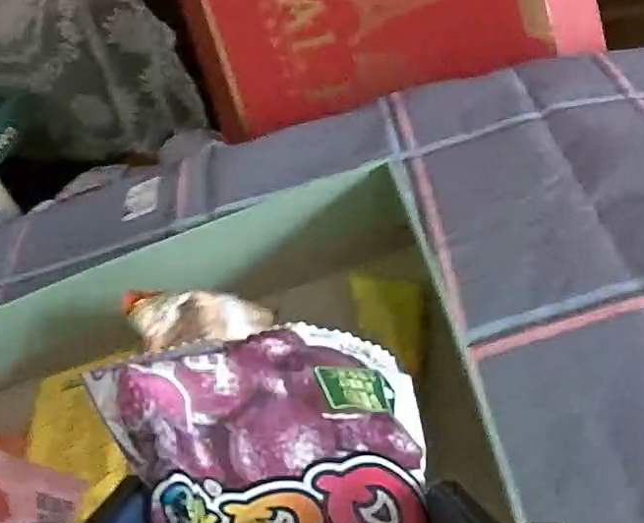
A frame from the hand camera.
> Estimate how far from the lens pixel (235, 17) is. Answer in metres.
0.596 m
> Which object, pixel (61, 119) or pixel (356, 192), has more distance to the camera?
pixel (61, 119)
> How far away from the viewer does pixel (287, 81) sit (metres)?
0.609 m
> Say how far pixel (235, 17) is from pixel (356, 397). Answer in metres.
0.525 m
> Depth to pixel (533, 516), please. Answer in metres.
0.256 m
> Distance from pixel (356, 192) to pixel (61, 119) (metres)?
0.859 m
